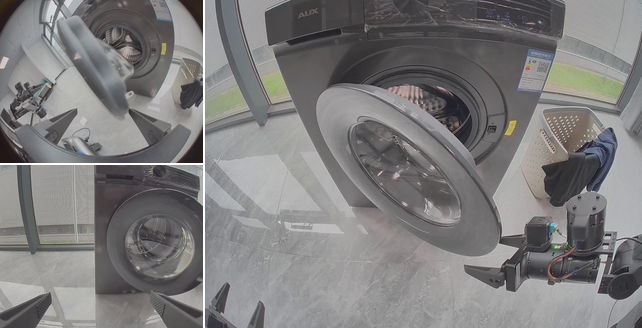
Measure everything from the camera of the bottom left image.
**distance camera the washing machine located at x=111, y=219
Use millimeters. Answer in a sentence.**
Seen from the camera, the washing machine located at x=111, y=219 lies at a depth of 452 mm.

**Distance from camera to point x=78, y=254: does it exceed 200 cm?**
No

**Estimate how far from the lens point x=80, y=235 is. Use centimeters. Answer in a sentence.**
From where the picture was taken, point x=80, y=235 is about 130.8 cm away.

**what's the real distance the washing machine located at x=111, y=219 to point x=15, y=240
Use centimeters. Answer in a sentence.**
A string stretched from the washing machine located at x=111, y=219 to point x=15, y=240 would measure 150.1 cm.

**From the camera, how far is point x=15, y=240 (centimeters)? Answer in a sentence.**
The camera sees point x=15, y=240 at a depth of 124.9 cm.

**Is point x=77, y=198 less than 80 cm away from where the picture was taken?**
No

